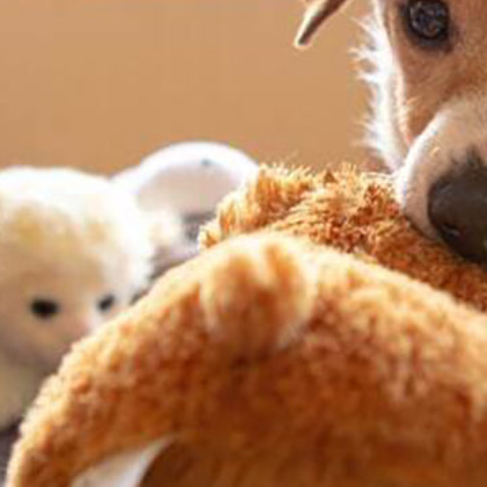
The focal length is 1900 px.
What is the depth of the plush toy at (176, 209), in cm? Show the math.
Endpoints: (255, 160), (150, 276)
Actual span ≈ 5.1 cm
Span in the image = √((255 − 150)² + (276 − 160)²) = 156 px
Distance = focal length × actual span ÷ span in the image = 1900 × 5.1 ÷ 156 = 62.1 cm
